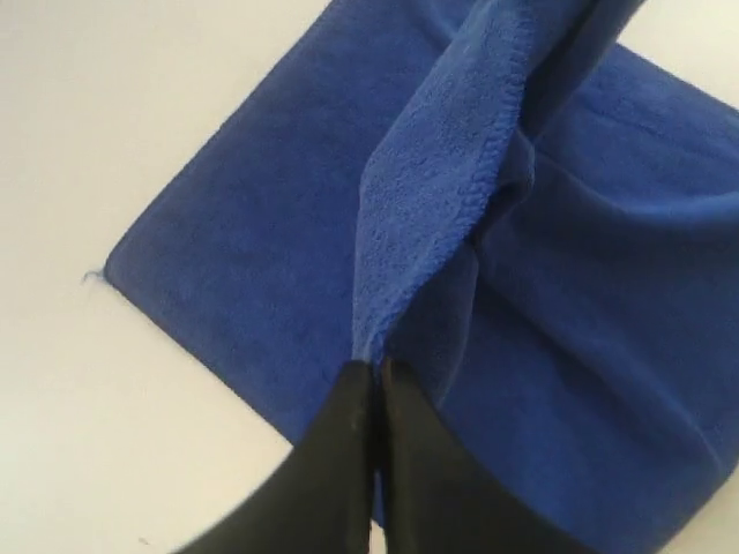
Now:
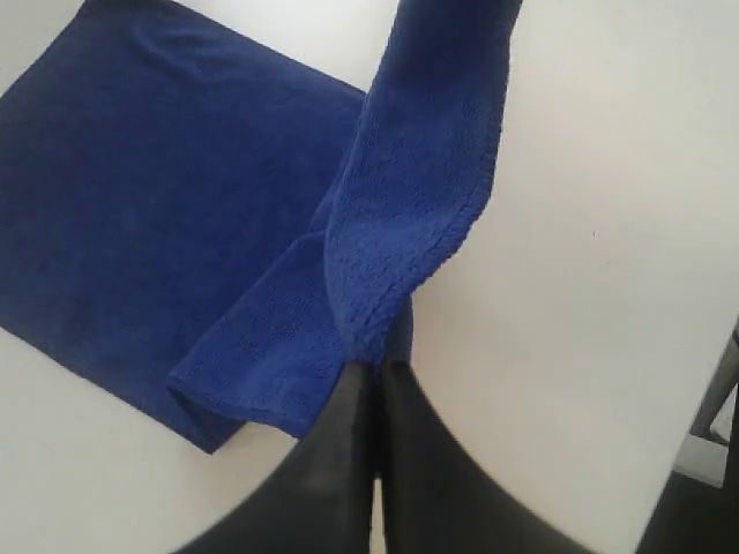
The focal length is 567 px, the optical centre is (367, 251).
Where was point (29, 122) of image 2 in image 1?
[286, 132]
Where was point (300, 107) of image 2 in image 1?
[666, 148]
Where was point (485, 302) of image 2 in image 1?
out of view
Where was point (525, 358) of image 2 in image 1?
out of view
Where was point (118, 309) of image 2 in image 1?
hidden
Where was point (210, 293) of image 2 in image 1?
[522, 425]
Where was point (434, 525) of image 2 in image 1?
on the gripper
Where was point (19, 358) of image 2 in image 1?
[269, 461]
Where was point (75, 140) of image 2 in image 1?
[344, 164]
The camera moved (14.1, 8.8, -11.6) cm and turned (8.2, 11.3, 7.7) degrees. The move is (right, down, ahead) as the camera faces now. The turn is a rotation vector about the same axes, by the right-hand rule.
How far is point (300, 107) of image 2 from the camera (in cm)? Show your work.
Same point in image 1: (666, 148)
Lens distortion: small
Corrected for the turn = (666, 148) rotated by (-8.2, -11.3, -7.7) degrees = (522, 207)
Shift in x = 522 − 300 = 222 px
Pixels from centre = 522 − 367 = 155 px
Depth = (focal length × move right − pixels from centre × move ahead) / shift = (567 × 14.1 − 155 × (-11.6)) / 222 = (7994.7 − (-1798)) / 222 = 9792.7 / 222 = 44.1 cm
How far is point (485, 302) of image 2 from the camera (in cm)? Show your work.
Same point in image 1: out of view, so can't triangulate
Depth by eye ≈ 39.7 cm
